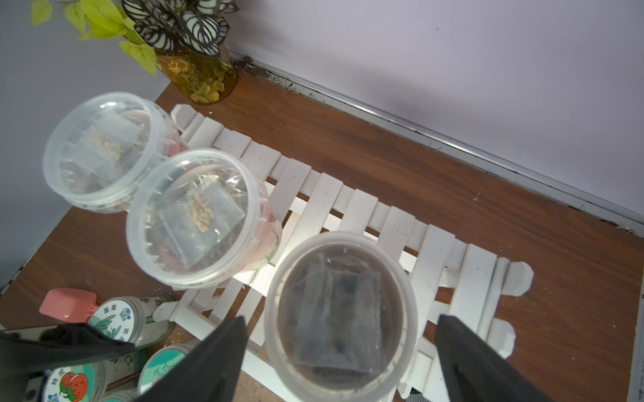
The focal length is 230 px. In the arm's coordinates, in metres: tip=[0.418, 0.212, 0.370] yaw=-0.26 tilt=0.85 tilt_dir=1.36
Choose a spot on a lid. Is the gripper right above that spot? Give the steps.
Lid: pixel (193, 216)
Going straight down, the gripper lands at: (346, 308)
Gap right in the image ≈ -0.079 m
Gap up in the image ≈ 0.049 m
Image right, in the arm's axes = (cos(yaw), sin(yaw)) = (cos(-0.26), sin(-0.26)) = (0.966, -0.257)
Image up, in the arm's axes = (-sin(yaw), cos(yaw)) = (0.257, 0.966)
Move = gap right × image right + gap up × image up = -0.079 × (0.966, -0.257) + 0.049 × (0.257, 0.966) = (-0.064, 0.068) m
Goal = tip + move = (0.418, 0.212) + (-0.064, 0.068) = (0.354, 0.280) m
Distance to move = √((-0.064)² + 0.068²) = 0.093 m
Lined up (within 0.02 m)? 0.093 ≥ 0.02, so no
